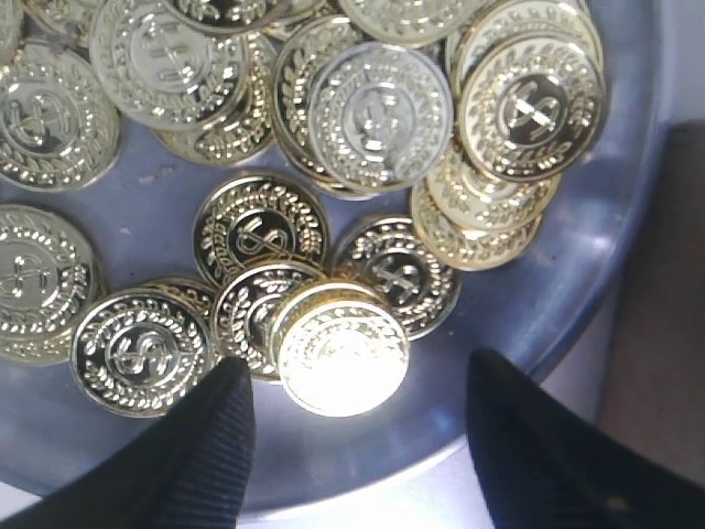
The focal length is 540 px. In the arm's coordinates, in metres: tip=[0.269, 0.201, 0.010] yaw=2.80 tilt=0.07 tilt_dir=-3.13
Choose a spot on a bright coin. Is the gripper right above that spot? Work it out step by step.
Bright coin: pixel (343, 357)
Spot straight below the gripper: (350, 349)
Gap right in the image: about -0.002 m
Gap up in the image: about -0.002 m
Image right, in the arm's axes = (cos(yaw), sin(yaw)) = (cos(2.80), sin(2.80)) = (-0.942, 0.335)
Image up, in the arm's axes = (-sin(yaw), cos(yaw)) = (-0.335, -0.942)
Move = gap right * image right + gap up * image up = -0.002 * (-0.942, 0.335) + (-0.002) * (-0.335, -0.942) = (0.003, 0.001) m
Target = tip + move = (0.269, 0.201) + (0.003, 0.001) = (0.272, 0.202) m
Distance to move = sqrt(0.003^2 + 0.001^2) = 0.003 m
Lined up (within 0.02 m)? 0.003 < 0.02, so yes
